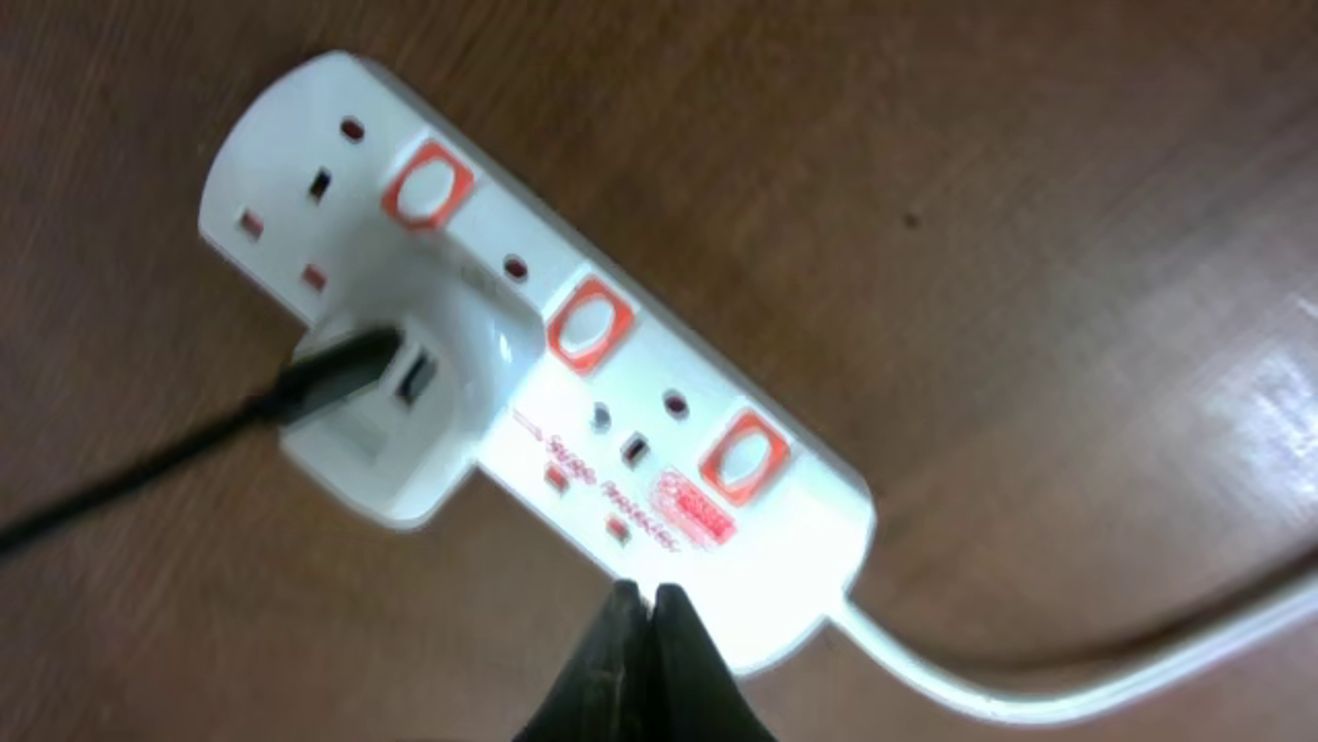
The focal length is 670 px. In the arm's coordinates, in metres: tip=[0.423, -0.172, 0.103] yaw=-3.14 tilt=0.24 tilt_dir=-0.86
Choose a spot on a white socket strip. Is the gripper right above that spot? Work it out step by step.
White socket strip: pixel (557, 388)
Where the gripper would land: (705, 423)
Error right in the picture ≈ -0.040 m
Error up in the picture ≈ 0.008 m
Picture right, in the arm's axes = (cos(yaw), sin(yaw)) = (cos(-3.14), sin(-3.14)) = (-1.000, -0.002)
Picture up, in the arm's axes = (-sin(yaw), cos(yaw)) = (0.002, -1.000)
Move = error right × picture right + error up × picture up = -0.040 × (-1.000, -0.002) + 0.008 × (0.002, -1.000) = (0.040, -0.008) m
Target = tip + move = (0.423, -0.172) + (0.040, -0.008) = (0.463, -0.180) m
Distance to move = √(0.040² + (-0.008)²) = 0.041 m
Lined up (within 0.02 m)? 0.041 ≥ 0.02, so no
